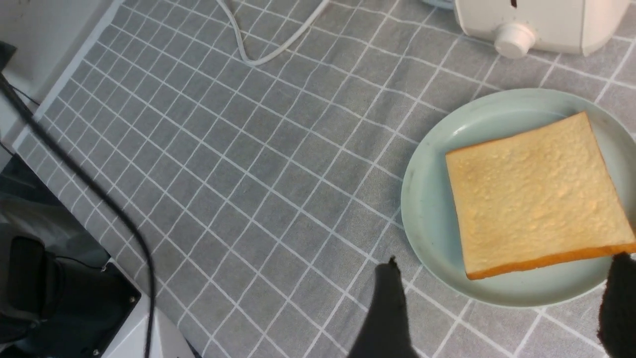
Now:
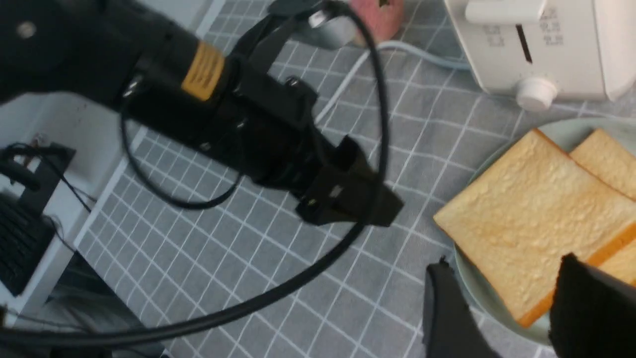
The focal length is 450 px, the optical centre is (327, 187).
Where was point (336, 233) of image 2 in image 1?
[298, 160]
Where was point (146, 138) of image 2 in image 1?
[99, 42]
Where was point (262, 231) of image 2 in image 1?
[220, 152]
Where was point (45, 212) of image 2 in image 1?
out of view
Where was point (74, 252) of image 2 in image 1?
[13, 155]
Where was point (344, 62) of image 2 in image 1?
out of view
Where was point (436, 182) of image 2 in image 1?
[403, 120]
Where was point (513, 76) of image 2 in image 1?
[495, 19]
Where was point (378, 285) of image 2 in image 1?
[335, 214]
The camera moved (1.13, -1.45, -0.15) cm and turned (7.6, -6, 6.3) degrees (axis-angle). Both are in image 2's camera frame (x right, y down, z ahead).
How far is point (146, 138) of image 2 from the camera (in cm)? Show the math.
Same point in image 1: (99, 42)
Lens distortion: small
Without the rotation = (99, 42) rotated by (-7.6, 6, -6.3) degrees = (151, 132)
Disparity in y = 132 − 138 = -6 px, too small to triangulate
Estimated depth ≈ 90.4 cm
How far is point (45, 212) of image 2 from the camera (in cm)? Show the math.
Same point in image 1: out of view, so can't triangulate
Estimated depth ≈ 109.2 cm
